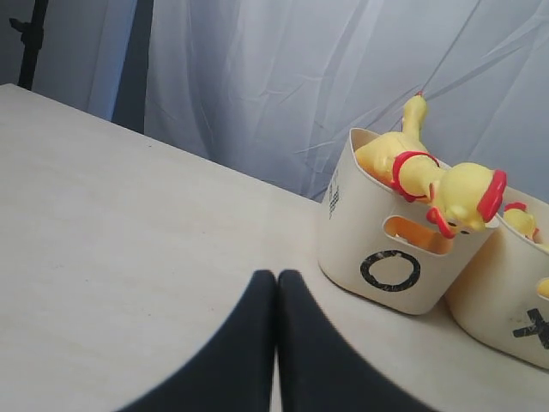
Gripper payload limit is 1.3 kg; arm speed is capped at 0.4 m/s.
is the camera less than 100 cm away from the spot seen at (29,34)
yes
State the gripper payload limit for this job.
1.3 kg
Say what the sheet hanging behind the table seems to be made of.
Thin fabric or plastic
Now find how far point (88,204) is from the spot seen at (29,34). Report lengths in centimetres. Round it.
43 cm
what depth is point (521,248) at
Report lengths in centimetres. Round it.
48 cm
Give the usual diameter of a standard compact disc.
A standard compact disc is 12 centimetres across.
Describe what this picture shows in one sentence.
A pale tabletop has two cream bins holding yellow and red chicken-like toys on its right side, with a greyish sheet hanging behind and a dark gripper at the bottom.
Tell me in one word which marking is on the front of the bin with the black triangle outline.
Circle
